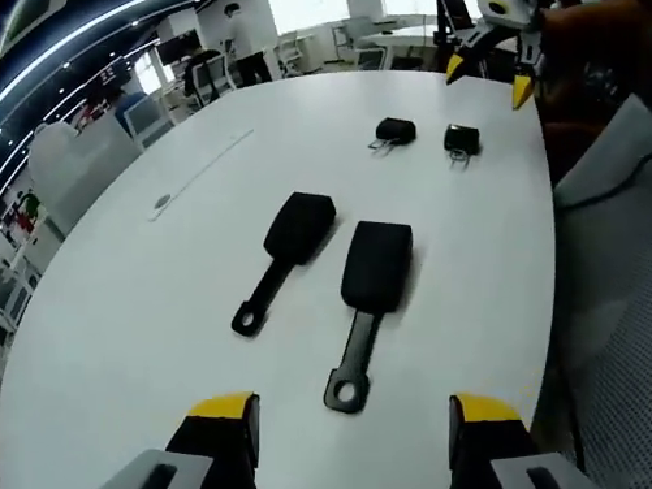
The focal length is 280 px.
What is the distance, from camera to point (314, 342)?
0.211m

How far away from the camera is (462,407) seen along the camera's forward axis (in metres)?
0.080

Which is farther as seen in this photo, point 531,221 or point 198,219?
point 198,219

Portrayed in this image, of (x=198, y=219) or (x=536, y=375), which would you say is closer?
(x=536, y=375)

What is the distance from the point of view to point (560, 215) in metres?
0.238

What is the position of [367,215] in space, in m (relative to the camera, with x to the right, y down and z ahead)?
(0.044, -0.031, 0.290)

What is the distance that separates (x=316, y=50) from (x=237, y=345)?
179.88 inches

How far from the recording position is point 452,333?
18.6 cm

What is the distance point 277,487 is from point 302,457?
0.033 metres

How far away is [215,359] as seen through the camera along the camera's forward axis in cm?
22.2

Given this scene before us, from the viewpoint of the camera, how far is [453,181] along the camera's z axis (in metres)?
0.294

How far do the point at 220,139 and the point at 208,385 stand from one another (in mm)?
548

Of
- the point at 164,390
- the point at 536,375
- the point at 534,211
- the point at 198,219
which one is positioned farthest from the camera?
the point at 198,219

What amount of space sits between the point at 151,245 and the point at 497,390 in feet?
1.543

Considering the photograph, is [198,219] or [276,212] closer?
[276,212]

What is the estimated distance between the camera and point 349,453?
0.486 feet

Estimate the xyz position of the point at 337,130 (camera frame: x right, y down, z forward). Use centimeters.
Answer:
(1.7, -19.6, 44.6)

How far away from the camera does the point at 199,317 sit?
25.8cm

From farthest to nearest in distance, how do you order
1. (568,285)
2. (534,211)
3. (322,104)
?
(322,104), (534,211), (568,285)

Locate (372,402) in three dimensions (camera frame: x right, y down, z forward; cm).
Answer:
(3.1, 11.1, 16.9)

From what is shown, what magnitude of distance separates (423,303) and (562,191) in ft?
0.793

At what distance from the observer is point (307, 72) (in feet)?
12.085

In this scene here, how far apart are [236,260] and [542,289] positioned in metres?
0.308
